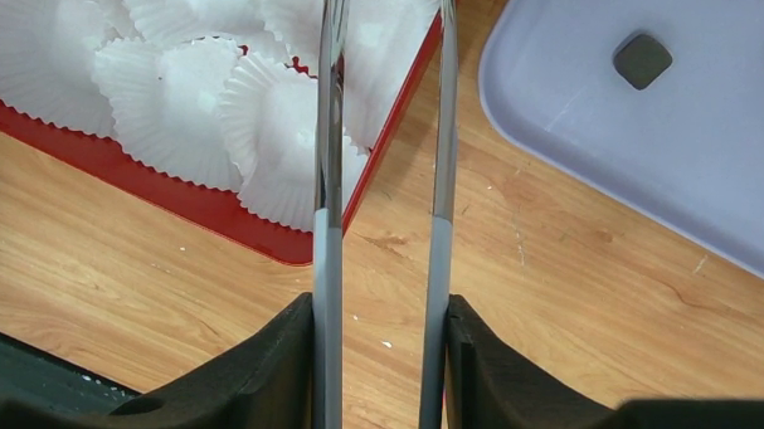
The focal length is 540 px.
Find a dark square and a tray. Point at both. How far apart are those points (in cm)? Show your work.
Dark square: at (643, 58), depth ~ 22.2 cm
Tray: at (707, 149), depth ~ 24.2 cm
Gap across the image ~ 5.1 cm
Depth gap = 24.2 - 22.2 = 2.0 cm
Distance = sqrt(gap across the image**2 + depth gap**2) = sqrt(5.1**2 + 2.0**2) = 5.5 cm
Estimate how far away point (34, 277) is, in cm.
34.8
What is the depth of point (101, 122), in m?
0.251
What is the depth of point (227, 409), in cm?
7.0
